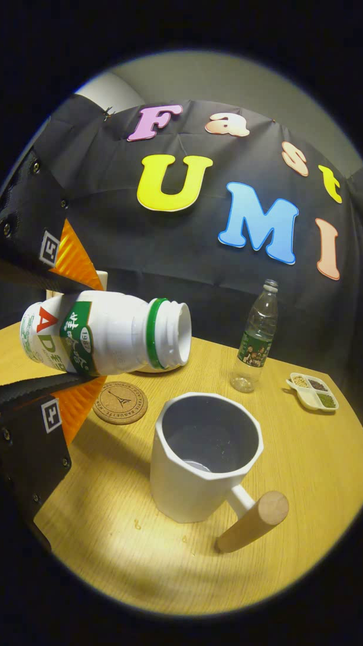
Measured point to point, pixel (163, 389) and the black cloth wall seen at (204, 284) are 0.462 meters apart.
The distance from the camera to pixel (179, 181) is 0.636 meters.
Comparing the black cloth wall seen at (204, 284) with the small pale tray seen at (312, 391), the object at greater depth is the black cloth wall.
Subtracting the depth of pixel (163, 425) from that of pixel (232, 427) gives 0.021 meters.
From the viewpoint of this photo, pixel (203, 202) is 0.641 meters away.
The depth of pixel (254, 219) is 0.617 meters.
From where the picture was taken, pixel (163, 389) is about 0.322 meters away.
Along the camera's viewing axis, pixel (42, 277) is 0.068 meters out.
